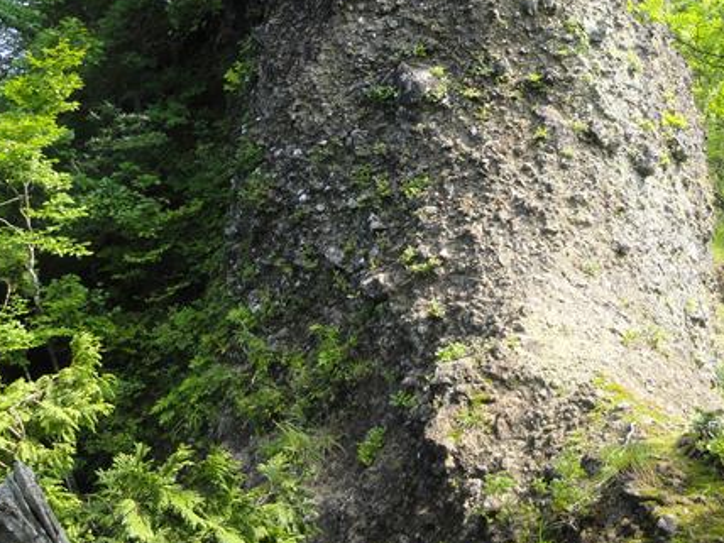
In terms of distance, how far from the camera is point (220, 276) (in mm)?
9464

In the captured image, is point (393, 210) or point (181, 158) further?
point (181, 158)

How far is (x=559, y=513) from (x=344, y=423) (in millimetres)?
2210

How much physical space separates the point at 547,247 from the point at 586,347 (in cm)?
106

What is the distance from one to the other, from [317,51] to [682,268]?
4.61 m

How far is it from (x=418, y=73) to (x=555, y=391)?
3726mm

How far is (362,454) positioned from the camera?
23.3 feet

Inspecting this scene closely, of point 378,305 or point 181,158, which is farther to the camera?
point 181,158

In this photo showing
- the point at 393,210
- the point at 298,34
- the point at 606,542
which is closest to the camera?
the point at 606,542

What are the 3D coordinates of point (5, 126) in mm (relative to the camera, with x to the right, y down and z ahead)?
(-3344, -1403, 8520)

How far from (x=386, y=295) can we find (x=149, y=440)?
9.59ft

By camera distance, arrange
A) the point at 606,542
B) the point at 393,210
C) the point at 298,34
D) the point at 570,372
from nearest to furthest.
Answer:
the point at 606,542 → the point at 570,372 → the point at 393,210 → the point at 298,34

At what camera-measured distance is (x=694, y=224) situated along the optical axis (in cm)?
927

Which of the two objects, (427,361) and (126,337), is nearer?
(427,361)

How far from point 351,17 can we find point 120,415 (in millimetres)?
4790

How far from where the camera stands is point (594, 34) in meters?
8.91

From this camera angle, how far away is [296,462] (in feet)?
23.9

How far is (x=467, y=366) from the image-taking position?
22.9 feet

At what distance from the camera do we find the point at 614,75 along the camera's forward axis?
8888mm

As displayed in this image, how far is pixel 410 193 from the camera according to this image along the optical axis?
27.0 feet

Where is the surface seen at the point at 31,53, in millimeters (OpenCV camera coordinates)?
(-3845, -2581, 10412)

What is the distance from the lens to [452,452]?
6496mm

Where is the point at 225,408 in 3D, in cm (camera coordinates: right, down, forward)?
(-123, 124, 832)
